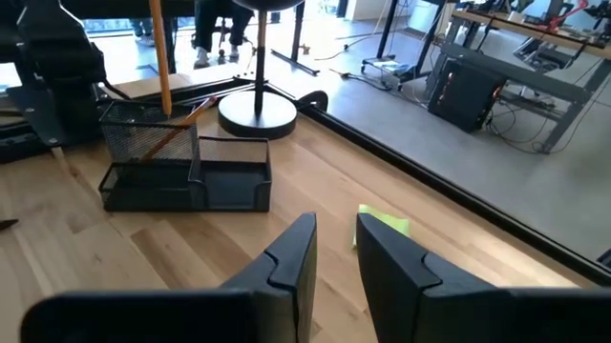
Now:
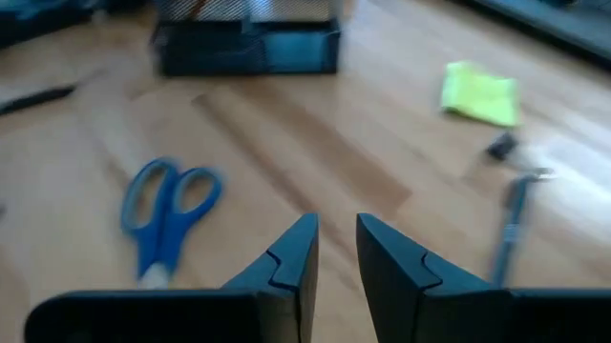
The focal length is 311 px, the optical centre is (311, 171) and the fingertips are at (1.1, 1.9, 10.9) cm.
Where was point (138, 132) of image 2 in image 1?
[74, 268]
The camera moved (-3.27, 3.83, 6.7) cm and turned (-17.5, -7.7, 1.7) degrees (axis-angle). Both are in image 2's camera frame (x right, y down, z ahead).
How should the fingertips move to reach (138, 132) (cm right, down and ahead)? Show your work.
Same point in image 1: (74, 268)
Lens distortion: small
Without the rotation = (74, 268) rotated by (17.5, 7.7, -1.7) degrees = (144, 172)
Disparity in y = 172 - 132 = 40 px
Pixels from centre = 172 - 171 = 1 px
Depth = (focal length * move down - pixels from centre * move ahead) / disparity = (311 * 3.83 - 1 * 6.7) / 40 = (1191.13 - 6.7) / 40 = 1184.43 / 40 = 29.6 cm
Right of the camera = (x - centre x) * depth / focal length = (138 - 311) * 29.6 / 311 = -16.5 cm
Down from the camera = (y - centre y) * depth / focal length = (132 - 171) * 29.6 / 311 = -3.7 cm
From the fingertips = (right, down, depth) - fingertips = (-16.5, -3.7, 29.6) - (1.1, 1.9, 10.9) = (-17.6, -5.6, 18.7) cm
Between the fingers? no
